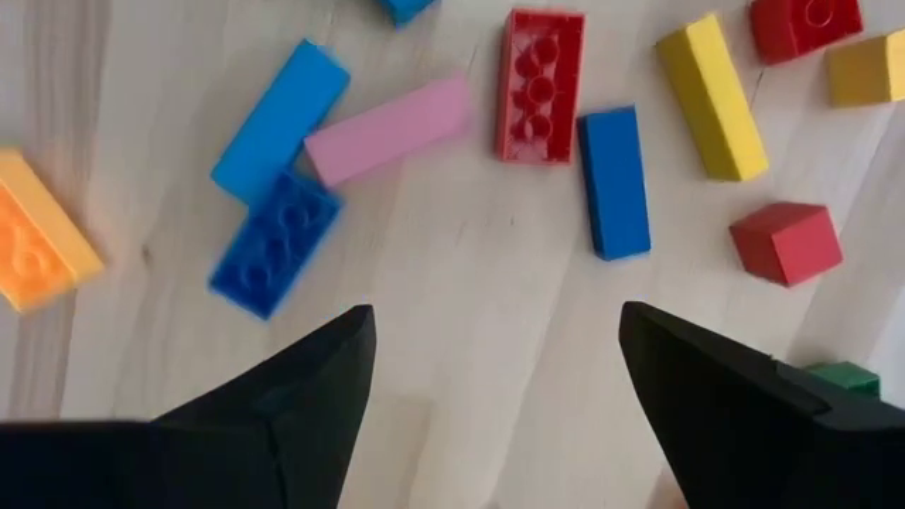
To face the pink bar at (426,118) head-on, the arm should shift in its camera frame up.
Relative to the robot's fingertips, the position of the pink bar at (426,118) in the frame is higher.
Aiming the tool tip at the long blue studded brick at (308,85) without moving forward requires 2.8 in to the left and 2.1 in up.
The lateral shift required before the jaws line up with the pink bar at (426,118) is 0.8 in to the left.
